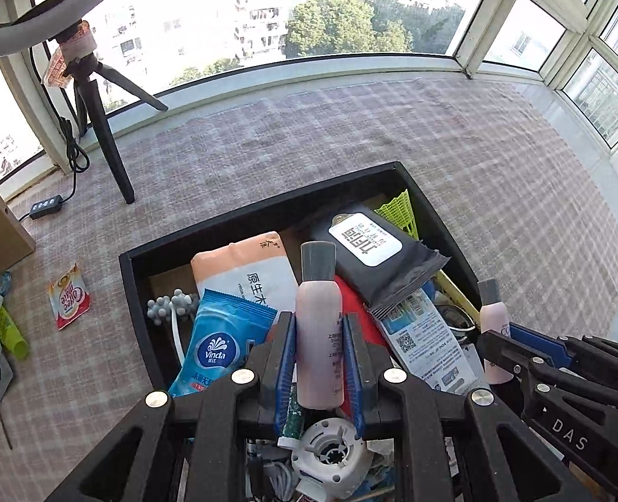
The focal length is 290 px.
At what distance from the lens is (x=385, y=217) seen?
0.921ft

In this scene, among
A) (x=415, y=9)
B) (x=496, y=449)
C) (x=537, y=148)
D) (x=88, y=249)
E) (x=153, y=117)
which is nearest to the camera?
(x=496, y=449)

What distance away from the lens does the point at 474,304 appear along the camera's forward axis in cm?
25.4

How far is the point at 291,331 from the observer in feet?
0.339

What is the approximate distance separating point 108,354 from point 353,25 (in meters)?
0.597

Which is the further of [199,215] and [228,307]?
[199,215]

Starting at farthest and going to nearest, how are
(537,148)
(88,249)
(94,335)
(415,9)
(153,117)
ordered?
(537,148), (415,9), (153,117), (88,249), (94,335)

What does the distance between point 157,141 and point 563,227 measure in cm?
69.8

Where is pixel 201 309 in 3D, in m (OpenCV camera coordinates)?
(-0.086, 0.046, 0.214)

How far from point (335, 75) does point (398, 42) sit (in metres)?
0.180

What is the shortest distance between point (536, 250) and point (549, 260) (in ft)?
0.118

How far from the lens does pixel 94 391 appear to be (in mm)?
206

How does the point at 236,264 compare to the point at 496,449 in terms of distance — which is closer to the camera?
the point at 496,449

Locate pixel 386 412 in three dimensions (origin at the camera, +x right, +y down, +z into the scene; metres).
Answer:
(0.020, 0.044, 0.067)

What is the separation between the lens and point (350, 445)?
0.528 feet

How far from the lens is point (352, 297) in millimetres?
210

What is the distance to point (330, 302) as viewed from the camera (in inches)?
4.29

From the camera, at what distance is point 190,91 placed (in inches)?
14.27

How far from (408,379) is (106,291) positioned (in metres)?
0.303

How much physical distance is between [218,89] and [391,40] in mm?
357

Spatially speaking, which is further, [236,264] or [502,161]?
[502,161]

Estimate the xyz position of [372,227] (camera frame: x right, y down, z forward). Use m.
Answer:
(0.057, -0.021, 0.257)

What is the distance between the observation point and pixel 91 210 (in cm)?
28.6
